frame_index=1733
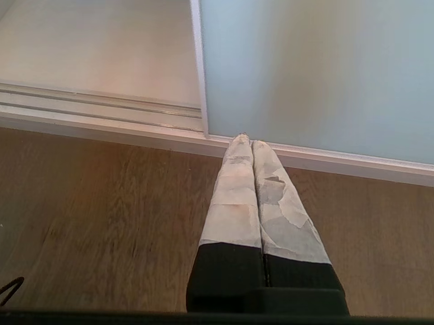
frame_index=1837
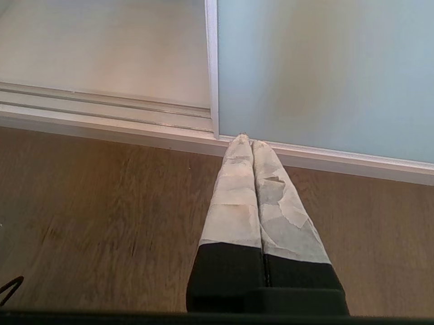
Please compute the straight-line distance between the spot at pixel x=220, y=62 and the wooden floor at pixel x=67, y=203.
Approx. 20.7 inches.

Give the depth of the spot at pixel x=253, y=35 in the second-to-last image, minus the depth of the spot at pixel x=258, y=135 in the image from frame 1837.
-9.7 inches.

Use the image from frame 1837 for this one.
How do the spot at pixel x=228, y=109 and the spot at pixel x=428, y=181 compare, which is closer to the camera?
The spot at pixel x=228, y=109.

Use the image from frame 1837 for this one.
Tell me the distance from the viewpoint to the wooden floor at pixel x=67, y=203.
Approx. 29.1 inches.

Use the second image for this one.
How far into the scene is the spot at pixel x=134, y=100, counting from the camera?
Approx. 31.2 inches.

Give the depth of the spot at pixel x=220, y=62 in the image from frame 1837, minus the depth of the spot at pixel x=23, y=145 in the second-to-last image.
-11.9 inches.

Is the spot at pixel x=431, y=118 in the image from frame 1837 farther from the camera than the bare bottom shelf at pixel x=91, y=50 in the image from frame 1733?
No.

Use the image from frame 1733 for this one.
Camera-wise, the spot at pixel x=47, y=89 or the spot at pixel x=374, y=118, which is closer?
The spot at pixel x=374, y=118.

